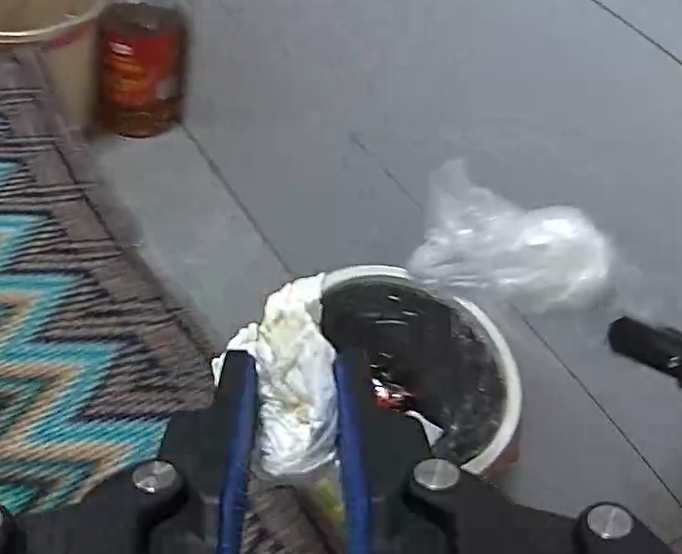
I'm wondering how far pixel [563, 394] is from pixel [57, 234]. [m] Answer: 0.502 m
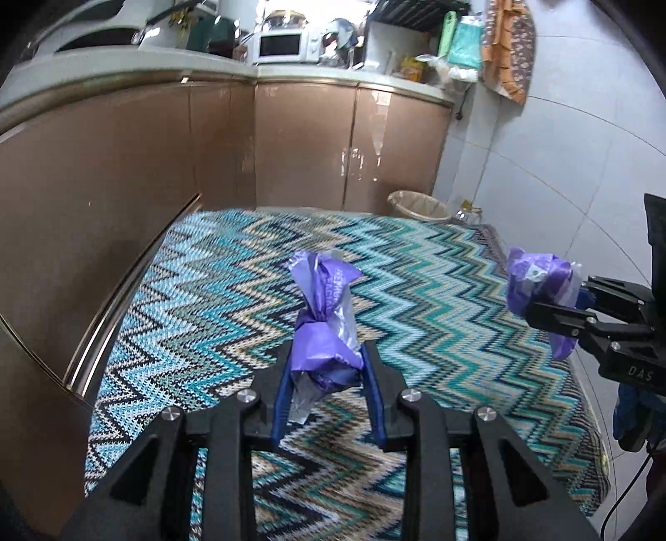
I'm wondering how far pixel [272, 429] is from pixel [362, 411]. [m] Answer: 0.153 m
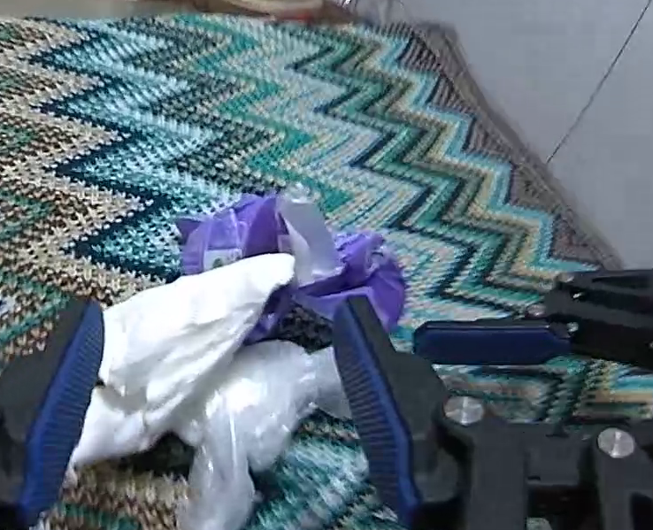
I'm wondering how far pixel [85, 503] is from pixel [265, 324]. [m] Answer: 0.087 m
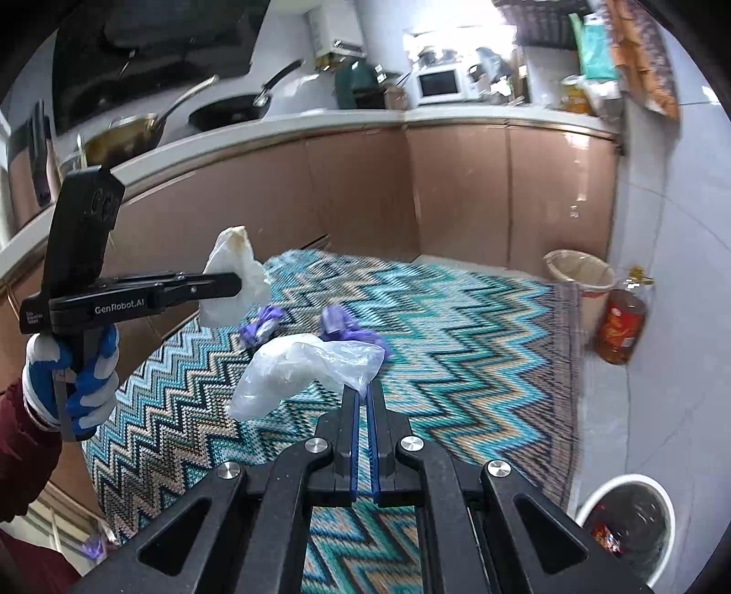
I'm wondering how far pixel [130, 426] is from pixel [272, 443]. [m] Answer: 0.236 m
